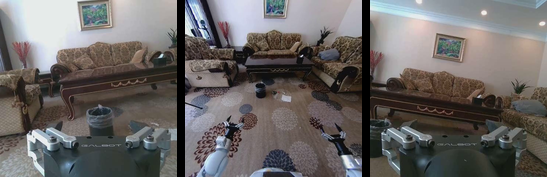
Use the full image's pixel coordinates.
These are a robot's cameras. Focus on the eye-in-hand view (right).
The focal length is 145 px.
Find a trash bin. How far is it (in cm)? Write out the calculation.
Location: (373, 137)
Endpoints: (374, 157), (377, 119)
Size in pixels = √((377 - 374)² + (157 - 119)²) = 38 px
Real size ≈ 34.0 cm
Distance = focal length · real size / size in pixels = 145 · 34.0 / 38 = 129.7 cm
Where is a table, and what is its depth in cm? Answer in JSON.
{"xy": [432, 103], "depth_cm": 180.2}
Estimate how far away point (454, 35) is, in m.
3.841
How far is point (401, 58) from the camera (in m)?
3.824
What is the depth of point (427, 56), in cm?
384.5
